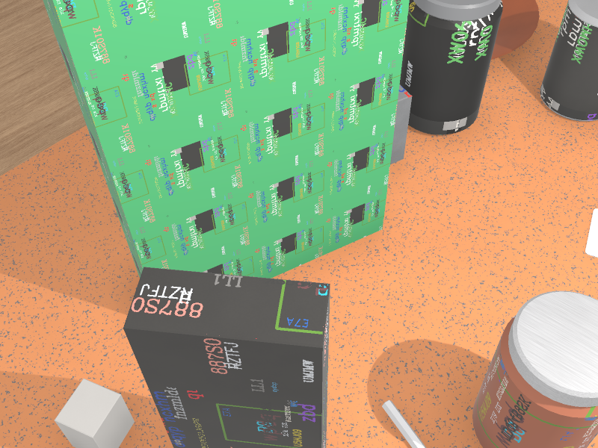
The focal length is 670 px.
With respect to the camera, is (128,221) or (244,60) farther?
(128,221)

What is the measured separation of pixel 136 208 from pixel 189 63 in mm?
104

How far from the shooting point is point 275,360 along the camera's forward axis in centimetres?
30.8

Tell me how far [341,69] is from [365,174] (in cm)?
10.9

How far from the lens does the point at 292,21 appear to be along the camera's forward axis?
37.7 centimetres

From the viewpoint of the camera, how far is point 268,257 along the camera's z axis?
52.4cm

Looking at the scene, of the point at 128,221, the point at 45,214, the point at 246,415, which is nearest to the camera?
the point at 246,415

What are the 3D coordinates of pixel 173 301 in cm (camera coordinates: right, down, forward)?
(-5.8, 3.6, 31.0)

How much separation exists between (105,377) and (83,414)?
65mm

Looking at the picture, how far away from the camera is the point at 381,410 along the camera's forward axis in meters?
0.472

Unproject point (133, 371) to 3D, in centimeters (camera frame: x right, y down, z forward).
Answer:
(-12.2, 10.8, 49.5)

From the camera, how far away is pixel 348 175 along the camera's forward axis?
500mm

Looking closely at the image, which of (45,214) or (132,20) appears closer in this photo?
(132,20)

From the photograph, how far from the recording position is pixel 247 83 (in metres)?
0.392

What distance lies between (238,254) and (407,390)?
0.157 m

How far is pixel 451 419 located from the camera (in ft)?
1.530

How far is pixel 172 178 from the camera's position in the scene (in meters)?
0.416

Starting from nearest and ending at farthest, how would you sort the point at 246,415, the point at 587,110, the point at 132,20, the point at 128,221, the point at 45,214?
the point at 132,20, the point at 246,415, the point at 128,221, the point at 45,214, the point at 587,110

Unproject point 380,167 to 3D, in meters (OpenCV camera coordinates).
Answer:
(0.062, -0.043, 0.513)

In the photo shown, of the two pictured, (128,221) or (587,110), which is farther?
(587,110)

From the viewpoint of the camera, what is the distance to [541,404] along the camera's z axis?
0.367 meters

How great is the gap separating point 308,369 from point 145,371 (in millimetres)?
84

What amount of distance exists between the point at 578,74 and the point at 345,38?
31.5 centimetres
